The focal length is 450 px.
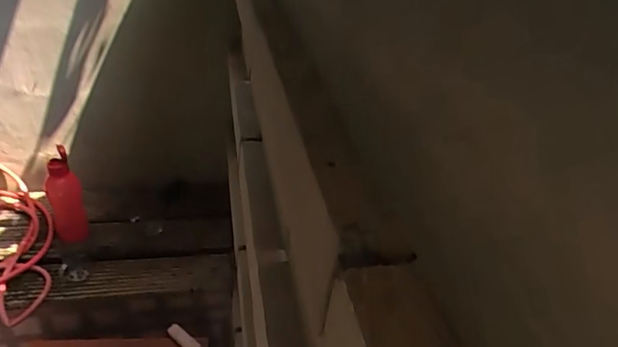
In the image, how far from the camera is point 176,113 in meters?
1.466

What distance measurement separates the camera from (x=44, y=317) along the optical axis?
3.681 feet

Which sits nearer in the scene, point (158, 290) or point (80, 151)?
point (158, 290)

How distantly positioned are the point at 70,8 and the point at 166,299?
0.775 metres

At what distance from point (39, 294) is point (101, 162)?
619 mm

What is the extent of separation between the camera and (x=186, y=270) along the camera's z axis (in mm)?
1224

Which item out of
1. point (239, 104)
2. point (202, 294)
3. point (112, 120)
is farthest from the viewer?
point (112, 120)

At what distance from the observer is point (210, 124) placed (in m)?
1.395

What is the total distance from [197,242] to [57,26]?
2.240ft

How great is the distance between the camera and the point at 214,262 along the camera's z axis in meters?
1.277

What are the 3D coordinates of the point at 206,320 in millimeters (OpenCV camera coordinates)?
(-285, 410, 1242)

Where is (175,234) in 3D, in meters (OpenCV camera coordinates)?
(-0.396, 0.182, 1.323)

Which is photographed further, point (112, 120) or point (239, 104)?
point (112, 120)

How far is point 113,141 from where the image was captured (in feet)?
5.335

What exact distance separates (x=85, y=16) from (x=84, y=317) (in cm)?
77.3

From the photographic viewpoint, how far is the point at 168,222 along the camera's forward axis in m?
1.359

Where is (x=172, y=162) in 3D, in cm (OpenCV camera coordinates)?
(-46.9, -3.6, 153.5)

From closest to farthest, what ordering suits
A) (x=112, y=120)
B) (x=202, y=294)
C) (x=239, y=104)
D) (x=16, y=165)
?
(x=239, y=104), (x=202, y=294), (x=16, y=165), (x=112, y=120)

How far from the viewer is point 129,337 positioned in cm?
115.4

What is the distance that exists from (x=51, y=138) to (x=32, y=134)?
49 mm

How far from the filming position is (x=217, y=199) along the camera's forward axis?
57.04 inches

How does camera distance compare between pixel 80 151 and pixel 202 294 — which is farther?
pixel 80 151

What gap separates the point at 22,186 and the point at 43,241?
0.698 ft
